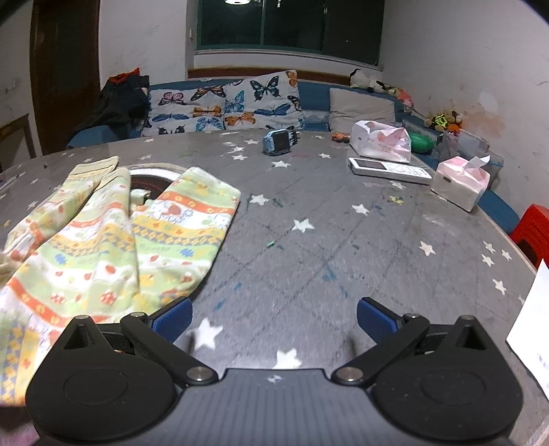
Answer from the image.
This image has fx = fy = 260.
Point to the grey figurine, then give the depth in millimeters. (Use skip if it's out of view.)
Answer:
skip
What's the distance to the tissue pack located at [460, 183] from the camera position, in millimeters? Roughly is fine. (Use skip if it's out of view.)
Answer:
326 millimetres.
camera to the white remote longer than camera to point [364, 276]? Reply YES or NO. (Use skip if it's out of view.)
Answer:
YES.
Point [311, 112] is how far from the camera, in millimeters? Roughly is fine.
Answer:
1832 millimetres.
